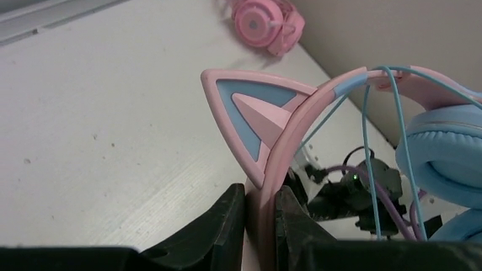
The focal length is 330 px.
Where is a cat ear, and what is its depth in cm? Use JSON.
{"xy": [254, 104], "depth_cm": 14.2}
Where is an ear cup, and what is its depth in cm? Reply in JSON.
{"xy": [468, 159], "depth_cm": 19.4}
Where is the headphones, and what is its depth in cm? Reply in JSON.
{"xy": [268, 22], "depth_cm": 68.2}
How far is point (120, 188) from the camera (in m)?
0.478
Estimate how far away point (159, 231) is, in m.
0.482
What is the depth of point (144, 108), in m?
0.549
